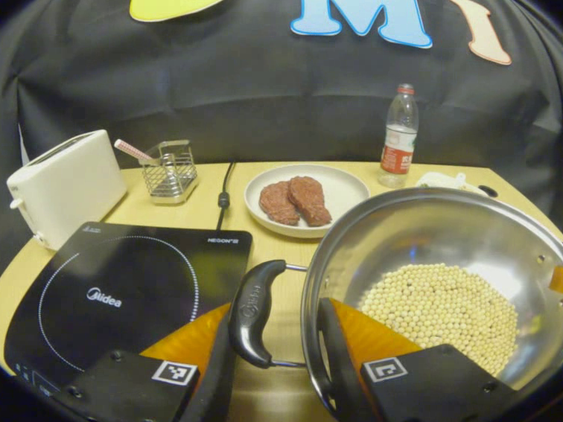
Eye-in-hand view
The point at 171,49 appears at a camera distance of 15.1 inches.
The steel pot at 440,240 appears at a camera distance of 8.9 inches.
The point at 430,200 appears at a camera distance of 8.6 inches.
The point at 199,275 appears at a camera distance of 8.6 inches.
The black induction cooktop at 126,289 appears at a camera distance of 7.5 inches.
